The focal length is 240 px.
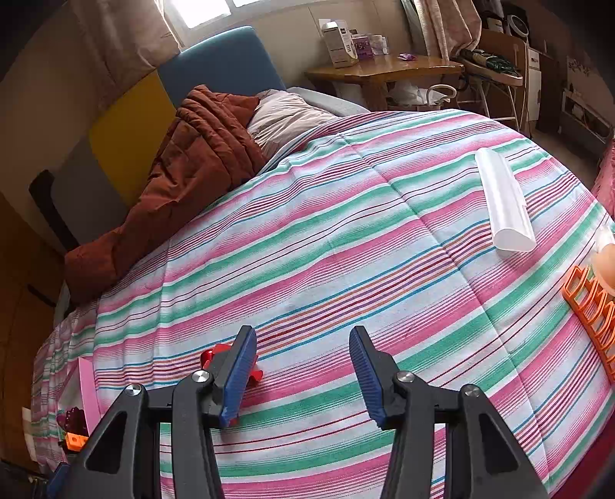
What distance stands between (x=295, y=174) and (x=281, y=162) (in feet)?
0.23

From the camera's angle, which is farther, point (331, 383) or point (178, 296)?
point (178, 296)

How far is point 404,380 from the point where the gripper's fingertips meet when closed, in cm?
6.7

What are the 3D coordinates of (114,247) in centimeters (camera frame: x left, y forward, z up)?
(33.5, 32.3, 3.7)

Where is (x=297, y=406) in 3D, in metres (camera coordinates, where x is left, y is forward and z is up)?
(0.004, 0.161, -0.107)

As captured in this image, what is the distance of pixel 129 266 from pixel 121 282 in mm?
39

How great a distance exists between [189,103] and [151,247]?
1.087 feet

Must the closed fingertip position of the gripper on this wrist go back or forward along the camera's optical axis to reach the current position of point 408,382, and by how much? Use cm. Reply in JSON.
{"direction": "back", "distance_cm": 5.9}

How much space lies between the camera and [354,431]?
137 millimetres

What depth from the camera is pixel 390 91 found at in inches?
25.83

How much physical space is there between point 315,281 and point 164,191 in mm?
304

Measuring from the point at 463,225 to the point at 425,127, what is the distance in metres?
0.23

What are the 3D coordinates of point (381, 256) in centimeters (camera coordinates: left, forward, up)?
(-7.5, 21.3, 1.1)

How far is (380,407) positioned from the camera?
0.07 m

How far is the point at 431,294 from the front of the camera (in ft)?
0.58

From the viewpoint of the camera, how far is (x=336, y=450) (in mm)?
131

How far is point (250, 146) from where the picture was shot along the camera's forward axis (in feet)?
1.22

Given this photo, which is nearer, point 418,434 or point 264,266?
point 418,434

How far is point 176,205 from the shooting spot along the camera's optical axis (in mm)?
326

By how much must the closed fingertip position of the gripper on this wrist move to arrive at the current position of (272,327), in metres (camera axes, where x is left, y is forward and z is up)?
(0.028, 0.076, -0.016)

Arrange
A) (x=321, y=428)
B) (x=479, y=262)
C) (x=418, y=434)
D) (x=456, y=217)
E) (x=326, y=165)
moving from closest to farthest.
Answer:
(x=418, y=434) → (x=321, y=428) → (x=479, y=262) → (x=456, y=217) → (x=326, y=165)

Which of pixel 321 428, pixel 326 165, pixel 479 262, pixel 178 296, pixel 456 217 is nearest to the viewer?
pixel 321 428

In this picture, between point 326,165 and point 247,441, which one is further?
point 326,165

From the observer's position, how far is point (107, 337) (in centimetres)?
26.9

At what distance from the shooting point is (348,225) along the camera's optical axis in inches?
9.57

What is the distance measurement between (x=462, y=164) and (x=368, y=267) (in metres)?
0.21

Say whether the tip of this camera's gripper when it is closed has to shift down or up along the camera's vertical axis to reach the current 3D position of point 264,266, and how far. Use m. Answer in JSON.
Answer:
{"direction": "up", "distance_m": 0.039}
